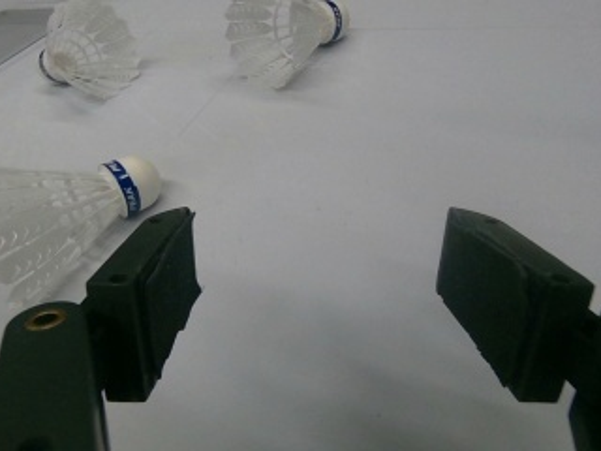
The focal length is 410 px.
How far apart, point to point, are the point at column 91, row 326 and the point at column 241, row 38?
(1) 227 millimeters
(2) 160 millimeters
1
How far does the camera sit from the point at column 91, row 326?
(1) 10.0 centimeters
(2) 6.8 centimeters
2
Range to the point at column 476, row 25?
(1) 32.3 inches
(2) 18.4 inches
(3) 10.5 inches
3
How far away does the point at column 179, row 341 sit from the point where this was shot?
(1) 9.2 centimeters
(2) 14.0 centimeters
2
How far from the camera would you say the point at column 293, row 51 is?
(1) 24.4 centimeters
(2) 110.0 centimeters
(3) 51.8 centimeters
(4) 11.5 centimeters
1
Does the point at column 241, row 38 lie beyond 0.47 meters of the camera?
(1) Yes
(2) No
2
